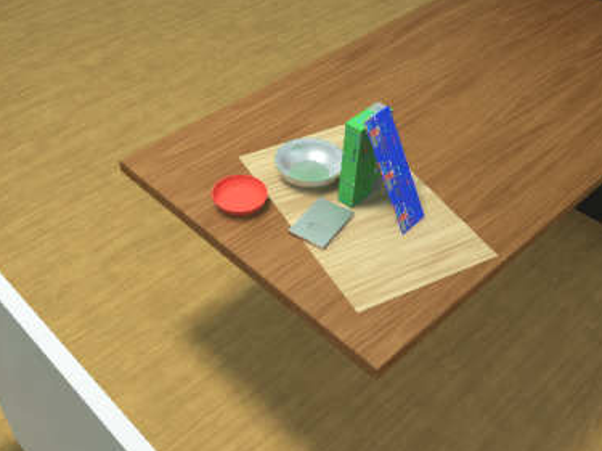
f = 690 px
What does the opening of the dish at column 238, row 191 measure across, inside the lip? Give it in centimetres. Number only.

9.4

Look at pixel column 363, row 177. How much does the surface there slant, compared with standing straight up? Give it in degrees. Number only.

0

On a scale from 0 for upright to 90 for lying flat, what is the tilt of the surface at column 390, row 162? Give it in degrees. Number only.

31

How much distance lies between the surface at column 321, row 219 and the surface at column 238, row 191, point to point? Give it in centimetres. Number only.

16.2

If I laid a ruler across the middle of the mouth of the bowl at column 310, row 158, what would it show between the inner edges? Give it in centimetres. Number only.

12.5

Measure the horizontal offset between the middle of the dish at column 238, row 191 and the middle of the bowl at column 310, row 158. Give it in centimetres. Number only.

15.0

